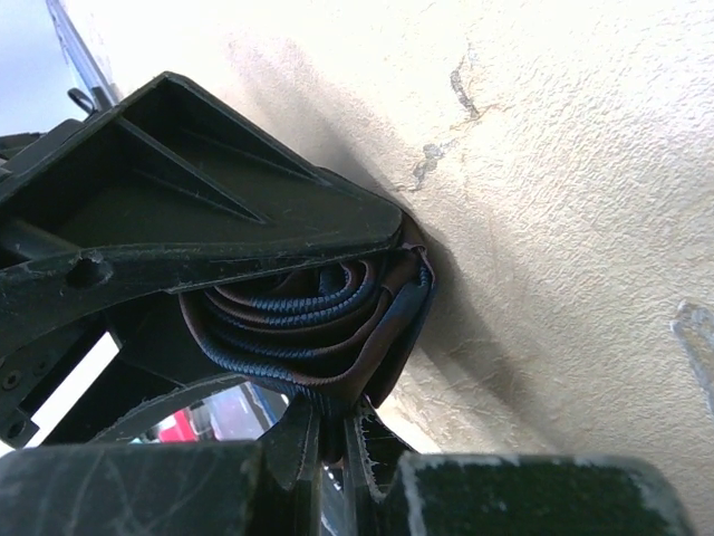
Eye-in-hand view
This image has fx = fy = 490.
> Check: the spot at pixel column 335, row 261 nearer than 300 mm to camera? Return a boolean.
true
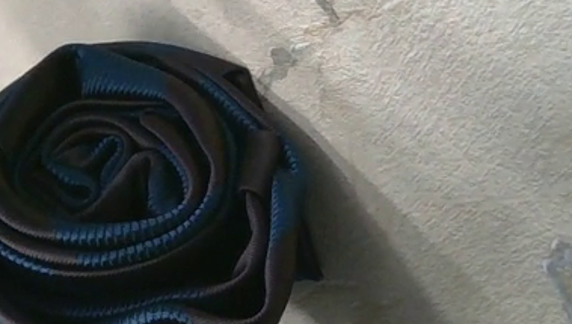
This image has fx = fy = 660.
> Check: the spot at pixel column 82, row 300 nearer than 50 mm to camera? Return a boolean.
false
